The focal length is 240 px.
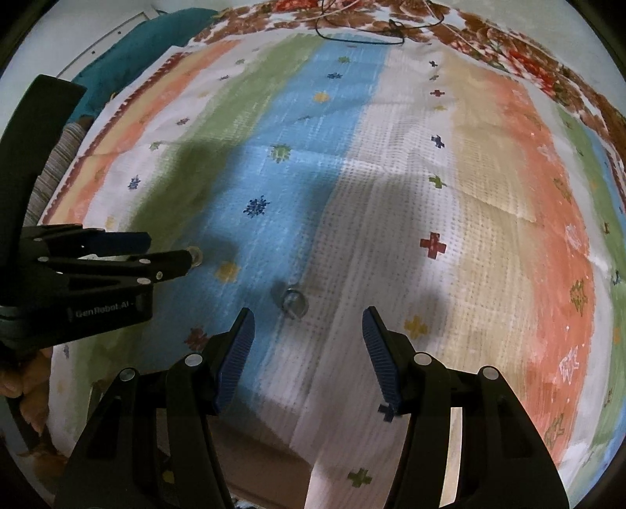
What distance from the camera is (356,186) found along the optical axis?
185mm

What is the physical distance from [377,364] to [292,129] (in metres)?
0.224

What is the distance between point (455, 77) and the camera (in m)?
0.246

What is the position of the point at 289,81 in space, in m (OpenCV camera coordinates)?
(-0.031, -0.240, 0.267)

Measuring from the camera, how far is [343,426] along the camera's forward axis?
12.4 centimetres

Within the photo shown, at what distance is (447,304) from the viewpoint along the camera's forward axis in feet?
0.469

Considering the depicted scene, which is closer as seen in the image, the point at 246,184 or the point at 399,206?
the point at 399,206

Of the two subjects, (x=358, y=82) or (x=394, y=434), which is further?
(x=358, y=82)

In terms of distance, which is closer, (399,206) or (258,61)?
(399,206)

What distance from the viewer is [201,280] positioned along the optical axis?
0.175 meters

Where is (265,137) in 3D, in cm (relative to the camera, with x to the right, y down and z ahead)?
(-4.7, -12.1, 22.3)

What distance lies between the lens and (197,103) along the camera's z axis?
0.916 feet

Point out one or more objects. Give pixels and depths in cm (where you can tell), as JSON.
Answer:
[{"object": "teal cushion", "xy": [141, 51]}, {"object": "wooden jewelry box", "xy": [258, 458], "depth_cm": 11.9}, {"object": "gold ring", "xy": [194, 255]}, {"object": "black cord", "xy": [360, 42]}]

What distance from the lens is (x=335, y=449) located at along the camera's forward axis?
118 millimetres

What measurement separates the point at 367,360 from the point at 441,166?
0.172 m

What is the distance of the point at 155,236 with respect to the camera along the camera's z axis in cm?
19.6

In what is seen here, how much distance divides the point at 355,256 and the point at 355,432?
0.120m

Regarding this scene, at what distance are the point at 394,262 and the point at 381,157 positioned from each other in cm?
9.7
